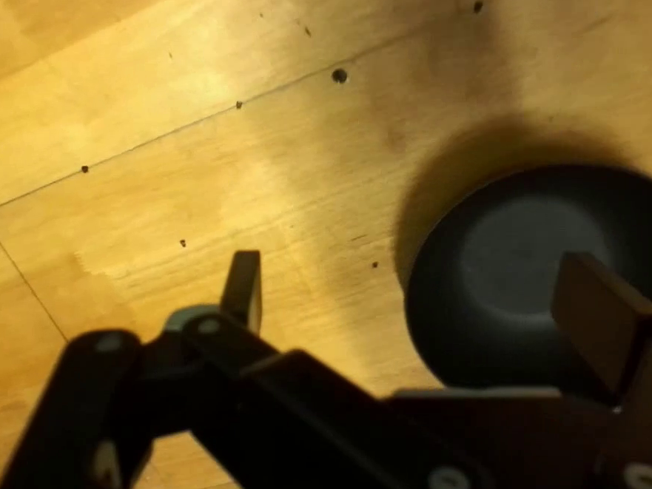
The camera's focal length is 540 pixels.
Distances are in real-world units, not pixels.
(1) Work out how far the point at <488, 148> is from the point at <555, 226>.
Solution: 7.2 centimetres
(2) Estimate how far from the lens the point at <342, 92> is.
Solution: 37.5 centimetres
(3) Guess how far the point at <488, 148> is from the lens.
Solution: 37.4 centimetres
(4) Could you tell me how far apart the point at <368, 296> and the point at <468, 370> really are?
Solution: 9.3 centimetres
